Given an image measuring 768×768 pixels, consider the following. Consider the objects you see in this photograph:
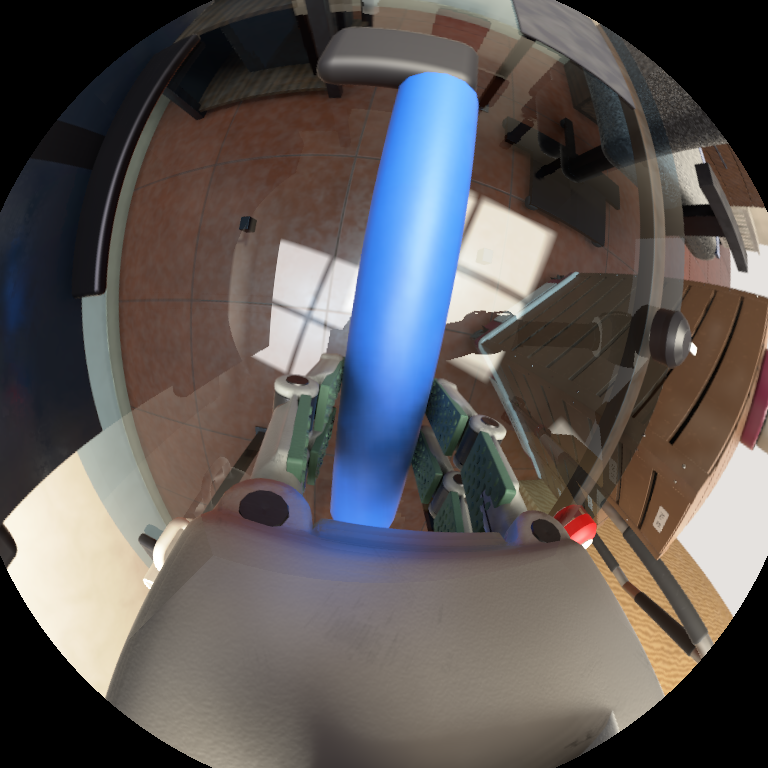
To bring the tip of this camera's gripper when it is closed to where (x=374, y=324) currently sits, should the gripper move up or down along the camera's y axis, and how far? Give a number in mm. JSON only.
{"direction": "up", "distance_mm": 43}

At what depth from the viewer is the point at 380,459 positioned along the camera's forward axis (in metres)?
0.116

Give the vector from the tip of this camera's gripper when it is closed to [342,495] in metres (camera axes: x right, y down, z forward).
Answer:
(-0.021, 0.043, 0.004)

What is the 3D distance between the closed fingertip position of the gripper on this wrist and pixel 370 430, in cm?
1.7

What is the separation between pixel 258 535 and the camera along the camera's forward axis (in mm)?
27

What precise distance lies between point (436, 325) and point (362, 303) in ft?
0.104

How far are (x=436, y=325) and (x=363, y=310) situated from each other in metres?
0.031

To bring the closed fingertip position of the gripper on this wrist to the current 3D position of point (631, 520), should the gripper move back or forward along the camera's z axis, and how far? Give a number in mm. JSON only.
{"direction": "forward", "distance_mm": 129}

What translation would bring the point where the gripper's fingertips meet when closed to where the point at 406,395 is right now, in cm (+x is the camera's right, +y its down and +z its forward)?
(1.1, -1.5, -2.1)

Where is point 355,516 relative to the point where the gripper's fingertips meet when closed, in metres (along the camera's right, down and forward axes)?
(-0.015, 0.056, 0.004)

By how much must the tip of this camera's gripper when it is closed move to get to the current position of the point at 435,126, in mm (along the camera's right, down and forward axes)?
(23, -127, -63)

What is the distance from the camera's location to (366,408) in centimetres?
10.9

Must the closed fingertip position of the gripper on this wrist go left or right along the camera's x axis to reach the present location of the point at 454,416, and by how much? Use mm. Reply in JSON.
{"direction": "right", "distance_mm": 31}

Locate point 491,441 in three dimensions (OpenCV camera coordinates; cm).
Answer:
(3.7, 2.0, 8.0)

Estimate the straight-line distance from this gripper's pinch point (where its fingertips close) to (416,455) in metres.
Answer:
0.030

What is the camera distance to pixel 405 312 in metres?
0.093

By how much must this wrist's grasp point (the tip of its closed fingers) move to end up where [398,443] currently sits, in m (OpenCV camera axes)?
(0.009, 0.008, -0.013)

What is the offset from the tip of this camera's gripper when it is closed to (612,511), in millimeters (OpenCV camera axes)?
(539, 280, 240)

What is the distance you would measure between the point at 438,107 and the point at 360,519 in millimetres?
213

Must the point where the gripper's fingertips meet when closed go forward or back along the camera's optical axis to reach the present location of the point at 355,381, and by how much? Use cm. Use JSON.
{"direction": "back", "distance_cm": 1.9}
